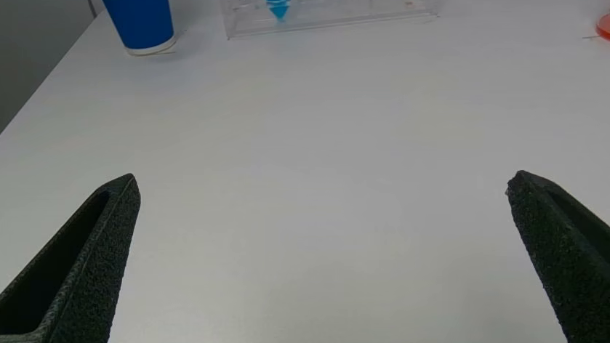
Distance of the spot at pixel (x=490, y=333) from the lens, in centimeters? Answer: Around 22.4 centimeters.
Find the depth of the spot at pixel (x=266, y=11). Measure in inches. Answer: About 21.9 inches from the camera.
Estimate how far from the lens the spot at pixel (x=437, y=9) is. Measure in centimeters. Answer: It's 53.5 centimeters away.
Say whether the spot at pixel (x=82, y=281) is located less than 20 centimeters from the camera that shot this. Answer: Yes.
